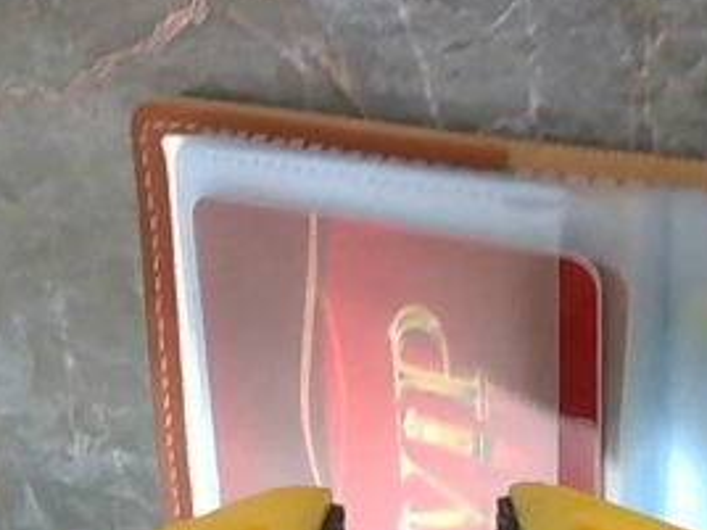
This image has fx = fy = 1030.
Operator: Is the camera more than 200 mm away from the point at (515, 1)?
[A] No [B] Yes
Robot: A
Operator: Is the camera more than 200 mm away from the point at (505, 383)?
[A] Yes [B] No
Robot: B
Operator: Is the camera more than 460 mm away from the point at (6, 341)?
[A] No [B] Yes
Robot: A
